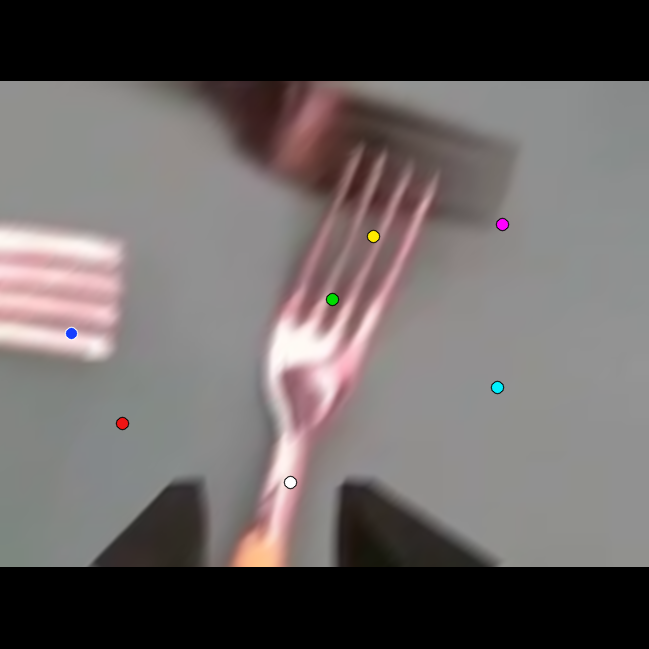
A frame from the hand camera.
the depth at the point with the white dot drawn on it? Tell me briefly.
Close to 20.0 cm.
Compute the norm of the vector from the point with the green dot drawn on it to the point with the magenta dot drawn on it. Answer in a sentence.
I'd say 5.1 cm.
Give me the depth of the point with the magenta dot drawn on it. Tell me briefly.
Depth: 22.7 cm.
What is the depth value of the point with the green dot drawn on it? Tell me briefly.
Close to 20.9 cm.
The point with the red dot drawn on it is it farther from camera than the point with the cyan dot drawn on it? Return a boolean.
false
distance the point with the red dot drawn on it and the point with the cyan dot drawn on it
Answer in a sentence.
They're about 9.6 cm apart.
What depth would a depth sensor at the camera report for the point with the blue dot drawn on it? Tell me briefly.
Around 18.7 cm.
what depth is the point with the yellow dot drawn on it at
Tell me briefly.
Roughly 21.3 cm from the viewpoint.
